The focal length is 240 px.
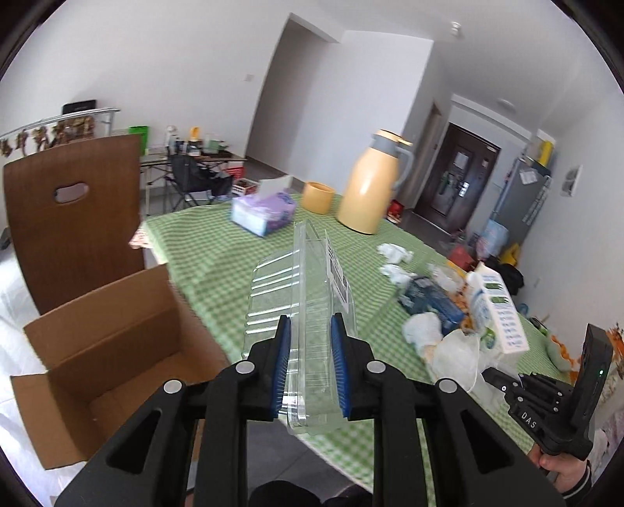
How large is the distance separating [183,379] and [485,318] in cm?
63.3

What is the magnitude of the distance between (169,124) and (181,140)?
235 millimetres

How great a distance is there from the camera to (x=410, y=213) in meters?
4.402

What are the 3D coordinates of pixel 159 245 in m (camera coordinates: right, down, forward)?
(-0.274, -0.031, 0.378)

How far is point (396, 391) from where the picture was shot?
6.3cm

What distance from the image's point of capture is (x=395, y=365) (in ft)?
1.048

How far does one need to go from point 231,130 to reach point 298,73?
176.3 cm

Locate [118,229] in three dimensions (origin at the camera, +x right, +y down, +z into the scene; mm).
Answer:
(-463, -78, 445)

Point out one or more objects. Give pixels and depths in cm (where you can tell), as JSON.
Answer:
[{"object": "wooden chair", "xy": [74, 211]}, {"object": "clear plastic clamshell container", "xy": [304, 281]}, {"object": "box", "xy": [117, 324], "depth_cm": 28.9}]

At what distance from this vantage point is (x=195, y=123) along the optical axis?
6.364 feet

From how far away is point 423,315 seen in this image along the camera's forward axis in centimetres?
36.0

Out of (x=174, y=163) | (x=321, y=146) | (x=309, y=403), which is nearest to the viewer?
(x=309, y=403)

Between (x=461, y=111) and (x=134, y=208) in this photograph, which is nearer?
(x=134, y=208)

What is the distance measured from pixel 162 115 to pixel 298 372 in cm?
247.8

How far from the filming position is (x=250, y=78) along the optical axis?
2039mm

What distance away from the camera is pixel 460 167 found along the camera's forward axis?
3.768 metres

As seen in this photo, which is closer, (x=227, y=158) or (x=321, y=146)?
(x=227, y=158)

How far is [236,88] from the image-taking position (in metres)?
2.013
